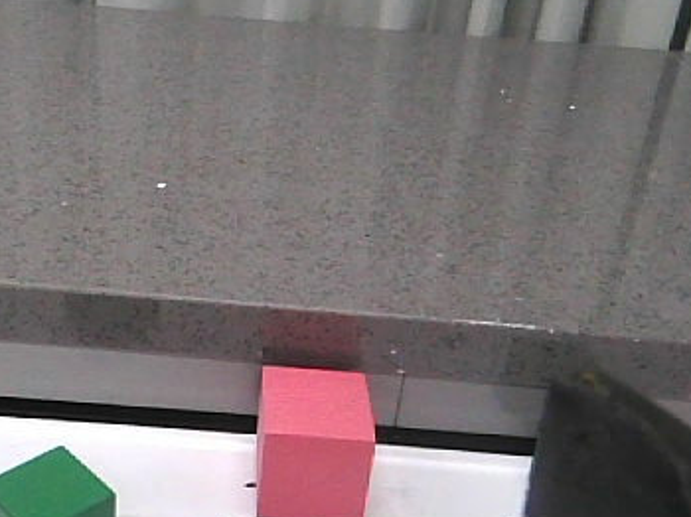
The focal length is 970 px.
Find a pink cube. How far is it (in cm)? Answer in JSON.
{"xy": [314, 411], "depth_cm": 52.7}
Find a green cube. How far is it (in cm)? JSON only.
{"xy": [46, 510], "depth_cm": 46.3}
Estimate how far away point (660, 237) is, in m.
0.67
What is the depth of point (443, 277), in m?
0.60
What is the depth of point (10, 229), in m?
0.62
